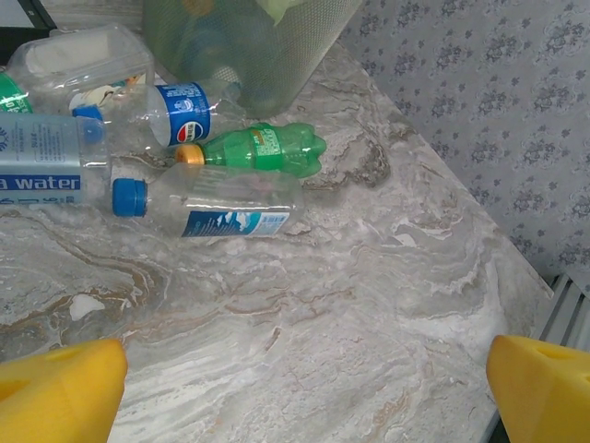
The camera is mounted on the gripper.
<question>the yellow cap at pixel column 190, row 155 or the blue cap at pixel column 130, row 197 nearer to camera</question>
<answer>Looking at the yellow cap at pixel column 190, row 155 and the blue cap at pixel column 130, row 197, the camera sits closer to the blue cap.</answer>
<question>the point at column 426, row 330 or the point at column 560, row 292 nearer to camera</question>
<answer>Looking at the point at column 426, row 330 and the point at column 560, row 292, the camera sits closer to the point at column 426, row 330.</answer>
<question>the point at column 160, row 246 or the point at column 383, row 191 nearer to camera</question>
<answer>Looking at the point at column 160, row 246 and the point at column 383, row 191, the camera sits closer to the point at column 160, row 246.</answer>
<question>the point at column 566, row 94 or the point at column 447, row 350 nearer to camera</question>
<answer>Looking at the point at column 566, row 94 and the point at column 447, row 350, the camera sits closer to the point at column 447, row 350.</answer>
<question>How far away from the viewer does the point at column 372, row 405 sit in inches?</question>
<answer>The point at column 372, row 405 has a depth from the camera of 12.7 in.</answer>
